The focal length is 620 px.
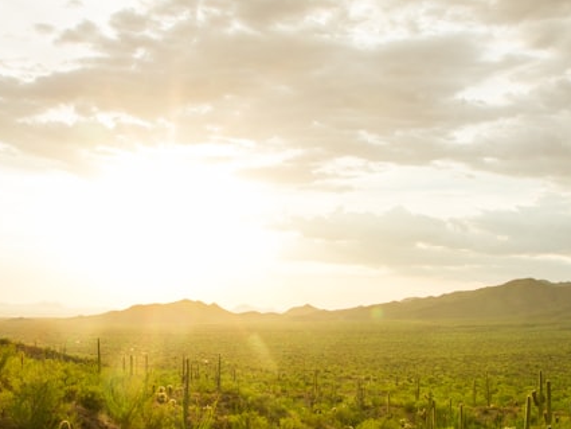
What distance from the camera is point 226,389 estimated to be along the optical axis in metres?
32.2

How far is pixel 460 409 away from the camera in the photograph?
91.8 feet

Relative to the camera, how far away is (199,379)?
34.1 meters

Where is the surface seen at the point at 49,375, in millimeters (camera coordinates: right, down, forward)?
(-5876, 4039, 14803)

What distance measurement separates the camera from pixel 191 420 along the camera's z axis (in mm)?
19328

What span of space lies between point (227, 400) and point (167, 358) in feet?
109

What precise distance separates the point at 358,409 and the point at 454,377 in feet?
70.9

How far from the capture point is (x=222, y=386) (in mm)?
33460

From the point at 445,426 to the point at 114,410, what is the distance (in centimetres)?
1686

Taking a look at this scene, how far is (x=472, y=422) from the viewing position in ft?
90.3

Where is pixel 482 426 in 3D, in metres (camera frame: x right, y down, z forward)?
(8.31, 9.12, 26.47)

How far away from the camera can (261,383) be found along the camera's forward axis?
39.3m

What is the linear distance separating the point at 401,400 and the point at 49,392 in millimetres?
25211

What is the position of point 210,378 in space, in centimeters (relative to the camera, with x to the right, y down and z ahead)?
(-466, 1014, 3714)

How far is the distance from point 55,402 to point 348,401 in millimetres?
23145

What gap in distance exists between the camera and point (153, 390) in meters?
18.3

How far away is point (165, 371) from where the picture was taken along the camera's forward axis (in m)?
38.7
